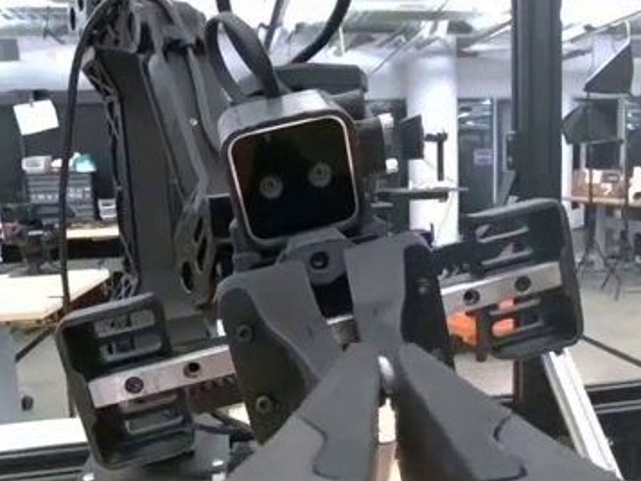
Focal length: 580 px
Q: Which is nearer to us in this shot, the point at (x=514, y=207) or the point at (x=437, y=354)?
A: point at (x=437, y=354)
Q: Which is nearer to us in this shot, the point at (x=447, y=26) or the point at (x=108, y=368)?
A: point at (x=108, y=368)
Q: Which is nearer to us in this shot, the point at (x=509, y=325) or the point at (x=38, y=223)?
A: point at (x=509, y=325)
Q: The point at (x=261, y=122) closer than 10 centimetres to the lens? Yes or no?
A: No
